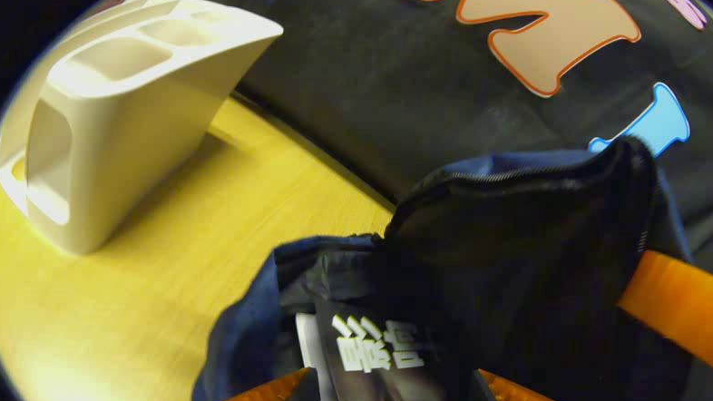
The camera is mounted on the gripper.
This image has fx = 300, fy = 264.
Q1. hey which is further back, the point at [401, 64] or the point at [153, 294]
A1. The point at [401, 64]

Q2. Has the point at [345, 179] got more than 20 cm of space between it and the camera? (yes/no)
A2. Yes

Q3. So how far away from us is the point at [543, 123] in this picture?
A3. Approximately 37.1 cm

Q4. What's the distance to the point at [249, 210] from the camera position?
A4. Approximately 28.8 cm

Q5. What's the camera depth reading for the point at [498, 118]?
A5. Approximately 38.1 cm

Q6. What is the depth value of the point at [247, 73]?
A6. Approximately 41.1 cm

